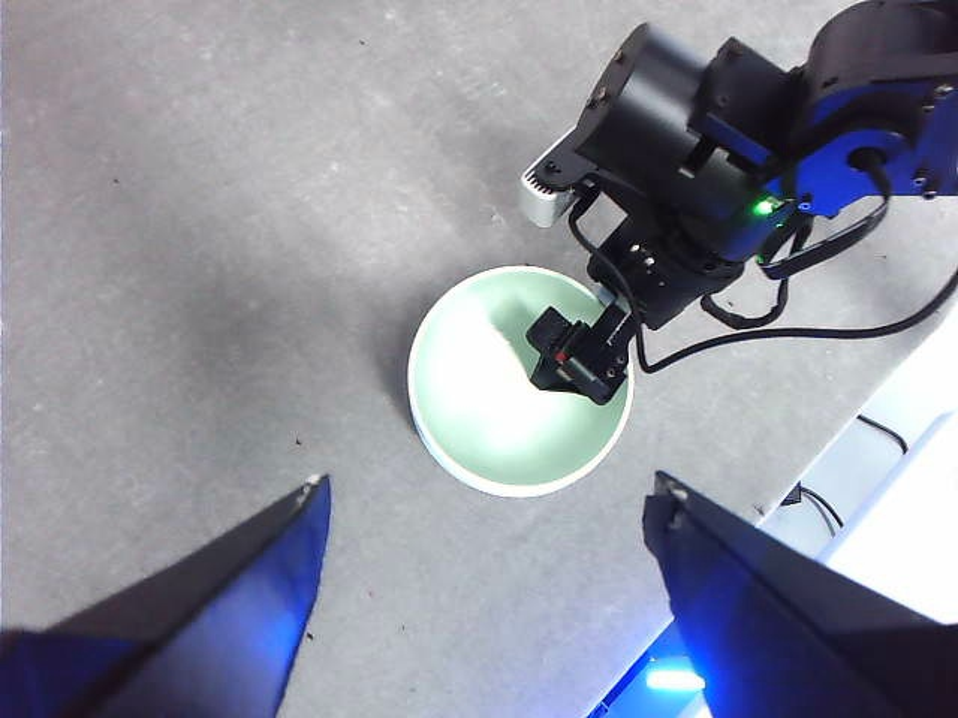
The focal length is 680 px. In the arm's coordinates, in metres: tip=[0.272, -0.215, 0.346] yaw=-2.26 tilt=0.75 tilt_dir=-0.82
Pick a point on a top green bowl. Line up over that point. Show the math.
Top green bowl: pixel (479, 398)
Spot straight below the gripper: (430, 595)
Offset right in the image: about 0.030 m
Offset up in the image: about 0.129 m
Image right, in the arm's axes = (cos(yaw), sin(yaw)) = (cos(-2.26), sin(-2.26)) = (-0.636, -0.772)
Image up, in the arm's axes = (-sin(yaw), cos(yaw)) = (0.772, -0.636)
Move = offset right * image right + offset up * image up = 0.030 * (-0.636, -0.772) + 0.129 * (0.772, -0.636) = (0.081, -0.105) m
Goal = tip + move = (0.272, -0.215) + (0.081, -0.105) = (0.353, -0.320) m
Length of the move = sqrt(0.081^2 + (-0.105)^2) = 0.133 m
Lined up already (within 0.02 m)? 0.133 >= 0.02, so no
